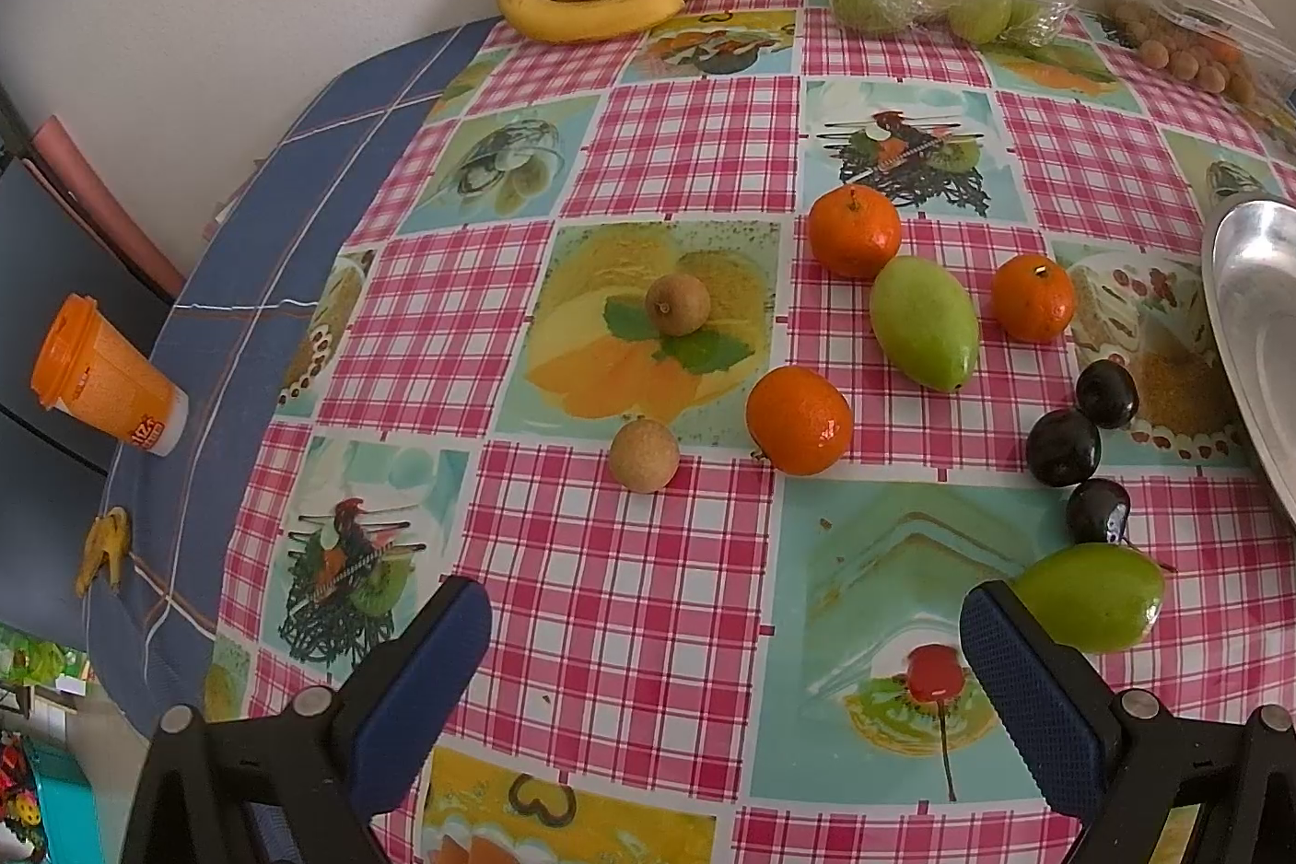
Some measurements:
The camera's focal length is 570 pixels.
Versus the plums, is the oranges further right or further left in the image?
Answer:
left
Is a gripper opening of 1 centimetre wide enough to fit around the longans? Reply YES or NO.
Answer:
NO
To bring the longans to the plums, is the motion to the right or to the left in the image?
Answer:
right
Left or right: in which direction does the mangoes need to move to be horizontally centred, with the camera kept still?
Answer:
left
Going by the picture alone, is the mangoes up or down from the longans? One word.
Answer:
up
